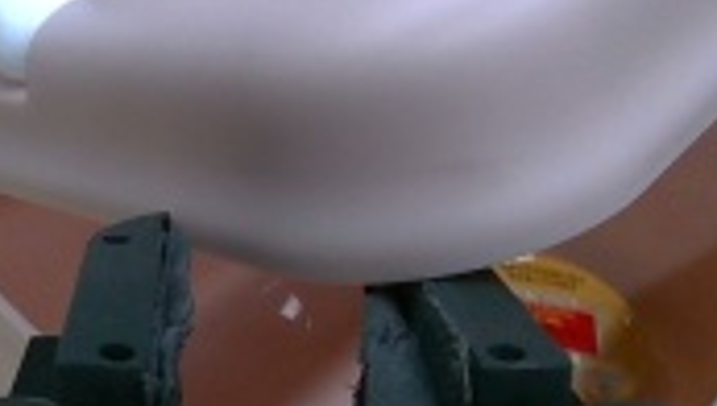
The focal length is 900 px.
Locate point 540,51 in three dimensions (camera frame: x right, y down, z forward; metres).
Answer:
(0.016, -0.014, 0.089)

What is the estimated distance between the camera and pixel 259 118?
90 millimetres

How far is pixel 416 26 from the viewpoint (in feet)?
0.28

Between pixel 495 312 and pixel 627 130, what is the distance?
0.98 inches

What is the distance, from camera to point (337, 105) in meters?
0.09

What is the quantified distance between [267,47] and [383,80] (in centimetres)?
1.2

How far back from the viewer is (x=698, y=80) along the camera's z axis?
0.11 meters

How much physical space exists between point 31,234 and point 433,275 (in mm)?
159

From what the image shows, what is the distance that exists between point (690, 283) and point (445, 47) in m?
0.26

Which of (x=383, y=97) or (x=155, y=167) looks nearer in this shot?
(x=383, y=97)

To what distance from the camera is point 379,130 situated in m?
0.09

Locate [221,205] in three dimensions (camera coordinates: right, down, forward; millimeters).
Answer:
(-15, 0, 98)

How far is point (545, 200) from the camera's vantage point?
93 mm

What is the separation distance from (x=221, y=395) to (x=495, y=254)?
226 mm

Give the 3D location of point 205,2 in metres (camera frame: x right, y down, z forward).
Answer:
(-0.017, -0.022, 0.098)

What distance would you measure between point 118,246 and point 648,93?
5.8 centimetres

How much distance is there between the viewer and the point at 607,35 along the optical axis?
9.5 cm

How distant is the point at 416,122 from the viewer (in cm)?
8.7

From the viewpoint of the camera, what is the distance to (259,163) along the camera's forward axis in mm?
93
